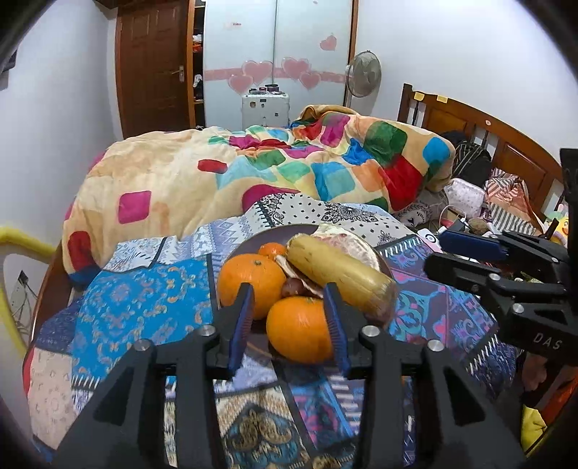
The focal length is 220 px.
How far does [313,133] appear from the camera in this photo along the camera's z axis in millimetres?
974

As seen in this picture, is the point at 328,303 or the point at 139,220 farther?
the point at 139,220

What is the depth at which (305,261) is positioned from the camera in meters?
0.198

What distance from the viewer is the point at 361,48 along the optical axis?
4.980 ft

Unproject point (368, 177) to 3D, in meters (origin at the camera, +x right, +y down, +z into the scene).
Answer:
(0.219, -0.154, 0.578)

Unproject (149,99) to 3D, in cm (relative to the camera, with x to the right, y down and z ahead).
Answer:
(-154.9, -146.4, 174.7)

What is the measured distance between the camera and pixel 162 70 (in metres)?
1.593

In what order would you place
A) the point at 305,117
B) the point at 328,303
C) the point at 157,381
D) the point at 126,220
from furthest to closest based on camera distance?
the point at 305,117, the point at 126,220, the point at 328,303, the point at 157,381

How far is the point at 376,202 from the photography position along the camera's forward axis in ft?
1.822

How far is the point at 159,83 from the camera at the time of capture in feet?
5.514

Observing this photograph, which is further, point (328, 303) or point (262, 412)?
point (262, 412)

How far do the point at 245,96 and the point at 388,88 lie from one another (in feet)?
3.848

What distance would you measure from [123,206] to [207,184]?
0.713 feet

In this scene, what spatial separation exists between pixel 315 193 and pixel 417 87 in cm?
144.6

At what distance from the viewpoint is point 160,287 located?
23.3 cm

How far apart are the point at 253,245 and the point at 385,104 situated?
6.150ft

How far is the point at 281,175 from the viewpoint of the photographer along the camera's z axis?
0.553m

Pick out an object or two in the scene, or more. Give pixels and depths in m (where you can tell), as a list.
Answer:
- brown date [293, 287]: 0.186 m
- small mandarin [271, 249]: 0.240 m
- wooden headboard [505, 144]
- yellow foam rail [25, 237]
- peeled pomelo [346, 241]: 0.267 m
- dark plate [252, 241]: 0.286 m
